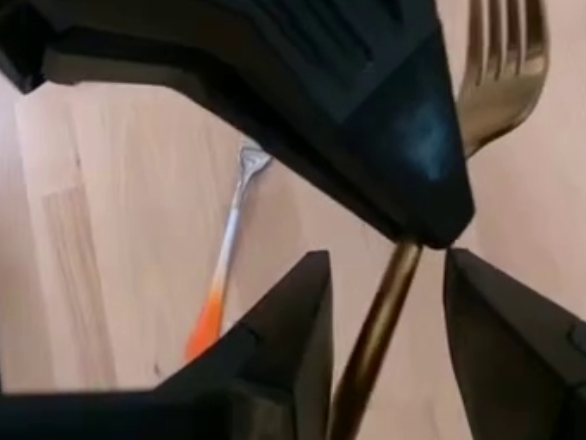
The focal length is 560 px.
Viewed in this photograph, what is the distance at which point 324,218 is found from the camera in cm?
31.9

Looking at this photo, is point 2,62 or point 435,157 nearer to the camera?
point 435,157

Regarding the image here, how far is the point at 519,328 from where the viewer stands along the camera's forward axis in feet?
0.235

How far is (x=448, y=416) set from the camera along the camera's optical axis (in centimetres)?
28.9

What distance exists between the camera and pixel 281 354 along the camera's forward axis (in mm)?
68

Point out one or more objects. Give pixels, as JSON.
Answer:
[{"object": "fork", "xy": [480, 71]}]

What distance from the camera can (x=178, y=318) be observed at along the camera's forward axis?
0.348 meters

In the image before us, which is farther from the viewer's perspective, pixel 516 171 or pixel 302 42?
pixel 516 171

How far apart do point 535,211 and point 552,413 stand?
9.42 inches

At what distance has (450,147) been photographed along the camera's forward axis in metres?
0.097

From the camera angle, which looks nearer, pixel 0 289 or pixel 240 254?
pixel 240 254

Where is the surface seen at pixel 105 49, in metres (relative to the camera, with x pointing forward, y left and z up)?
(0.103, 0.034, 0.031)

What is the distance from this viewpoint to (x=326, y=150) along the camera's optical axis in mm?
95

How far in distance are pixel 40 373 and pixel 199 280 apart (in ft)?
0.435

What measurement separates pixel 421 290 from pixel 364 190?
21.0cm

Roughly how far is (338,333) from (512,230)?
0.359ft

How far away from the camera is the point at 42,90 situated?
39.4 centimetres

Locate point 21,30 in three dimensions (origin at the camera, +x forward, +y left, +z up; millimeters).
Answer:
(128, 62, 43)
